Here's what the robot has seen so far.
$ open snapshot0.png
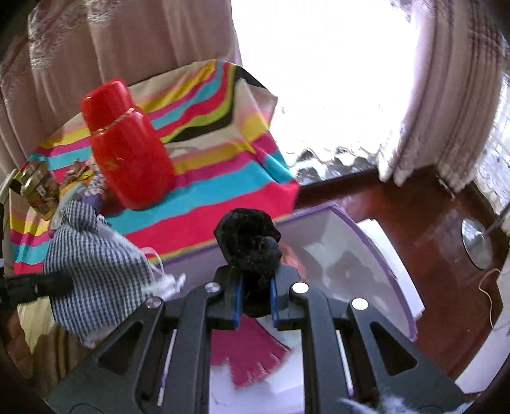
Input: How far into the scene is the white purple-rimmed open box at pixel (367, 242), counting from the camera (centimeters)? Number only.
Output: 23.9
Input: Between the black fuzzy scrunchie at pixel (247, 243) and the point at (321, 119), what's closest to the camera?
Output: black fuzzy scrunchie at pixel (247, 243)
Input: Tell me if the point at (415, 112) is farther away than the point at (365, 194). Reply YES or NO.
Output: NO
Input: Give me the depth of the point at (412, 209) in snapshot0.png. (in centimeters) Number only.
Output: 96.1
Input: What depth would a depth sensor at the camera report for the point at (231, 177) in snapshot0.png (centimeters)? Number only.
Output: 35.5
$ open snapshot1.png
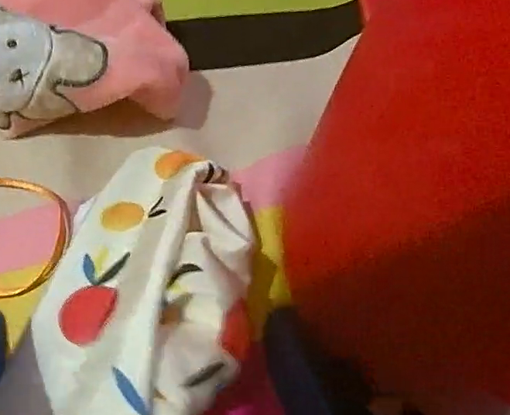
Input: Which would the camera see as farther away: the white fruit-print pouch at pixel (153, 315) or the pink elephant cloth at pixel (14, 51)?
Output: pink elephant cloth
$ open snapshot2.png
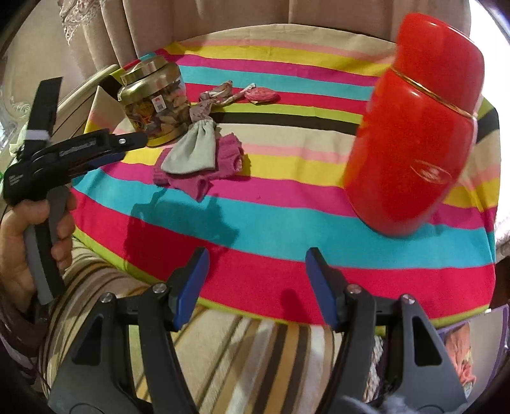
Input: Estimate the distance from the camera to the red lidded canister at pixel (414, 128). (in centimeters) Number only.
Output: 10.5
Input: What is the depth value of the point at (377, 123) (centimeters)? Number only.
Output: 14.2
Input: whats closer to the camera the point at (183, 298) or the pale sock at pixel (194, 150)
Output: point at (183, 298)
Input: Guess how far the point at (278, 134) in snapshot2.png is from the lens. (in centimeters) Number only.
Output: 32.7
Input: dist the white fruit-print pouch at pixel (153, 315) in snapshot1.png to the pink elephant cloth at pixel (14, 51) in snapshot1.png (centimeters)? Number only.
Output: 10.7
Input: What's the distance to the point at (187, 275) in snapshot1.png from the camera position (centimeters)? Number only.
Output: 11.4
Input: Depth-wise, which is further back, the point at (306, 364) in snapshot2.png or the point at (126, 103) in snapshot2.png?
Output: point at (126, 103) in snapshot2.png
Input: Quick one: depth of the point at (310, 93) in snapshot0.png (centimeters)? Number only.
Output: 74.5
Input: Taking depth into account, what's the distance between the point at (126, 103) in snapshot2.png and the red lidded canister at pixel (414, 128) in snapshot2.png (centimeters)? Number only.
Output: 41.4
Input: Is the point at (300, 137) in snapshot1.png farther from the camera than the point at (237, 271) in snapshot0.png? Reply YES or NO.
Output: YES
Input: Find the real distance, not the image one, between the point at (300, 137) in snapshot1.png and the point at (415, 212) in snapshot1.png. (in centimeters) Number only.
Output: 11.3
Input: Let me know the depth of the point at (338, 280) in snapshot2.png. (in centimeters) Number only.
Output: 8.2
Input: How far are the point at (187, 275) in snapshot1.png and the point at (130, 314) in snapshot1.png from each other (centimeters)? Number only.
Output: 1.7
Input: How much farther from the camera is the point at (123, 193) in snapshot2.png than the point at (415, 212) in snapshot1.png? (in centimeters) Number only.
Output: 19.7
